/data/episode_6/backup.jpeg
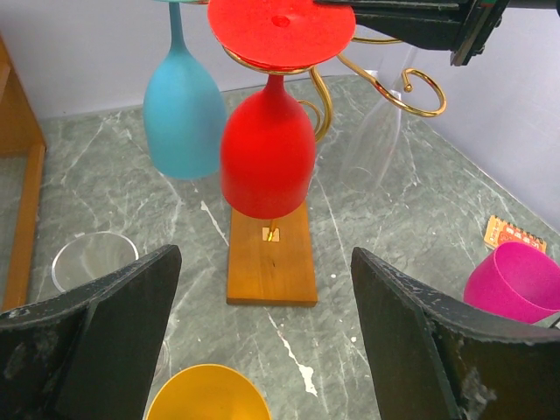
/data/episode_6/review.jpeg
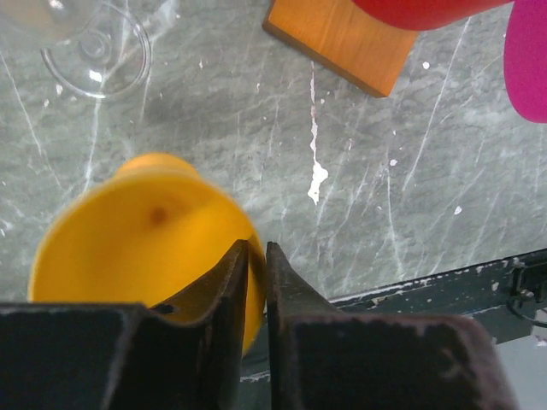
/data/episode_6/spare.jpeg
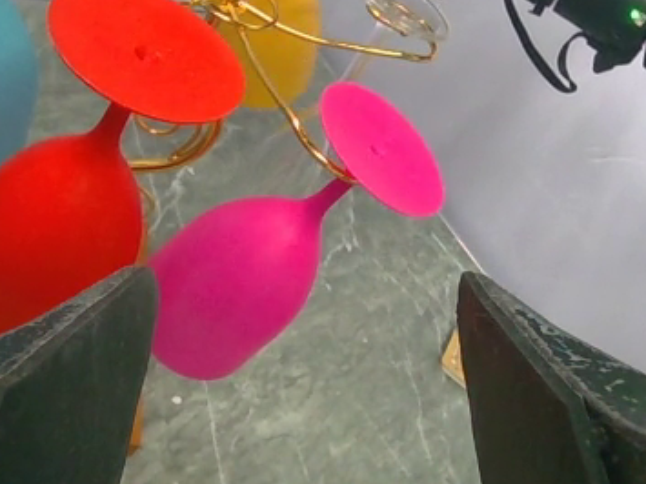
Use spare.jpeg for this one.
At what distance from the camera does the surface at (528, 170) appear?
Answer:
Approximately 913 mm.
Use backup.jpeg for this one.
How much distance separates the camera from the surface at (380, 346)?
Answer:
Approximately 110 mm.
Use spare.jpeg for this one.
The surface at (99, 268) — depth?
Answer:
Approximately 315 mm.
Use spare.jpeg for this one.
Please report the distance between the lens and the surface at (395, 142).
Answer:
Approximately 337 mm.
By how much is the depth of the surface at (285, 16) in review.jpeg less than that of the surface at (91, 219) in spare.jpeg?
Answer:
53 mm.
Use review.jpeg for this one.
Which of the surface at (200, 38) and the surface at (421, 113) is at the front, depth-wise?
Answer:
The surface at (200, 38).
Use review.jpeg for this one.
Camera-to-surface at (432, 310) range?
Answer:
Approximately 391 mm.
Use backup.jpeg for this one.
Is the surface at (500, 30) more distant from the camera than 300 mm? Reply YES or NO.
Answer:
YES.
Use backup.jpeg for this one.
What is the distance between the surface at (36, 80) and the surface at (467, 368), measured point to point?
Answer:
Approximately 729 mm.
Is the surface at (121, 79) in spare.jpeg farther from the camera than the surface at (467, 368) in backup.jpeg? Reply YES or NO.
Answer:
YES.
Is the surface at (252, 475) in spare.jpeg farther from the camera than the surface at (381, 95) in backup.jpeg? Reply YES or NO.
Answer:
NO.
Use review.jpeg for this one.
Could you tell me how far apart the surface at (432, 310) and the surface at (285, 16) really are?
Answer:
Approximately 349 mm.
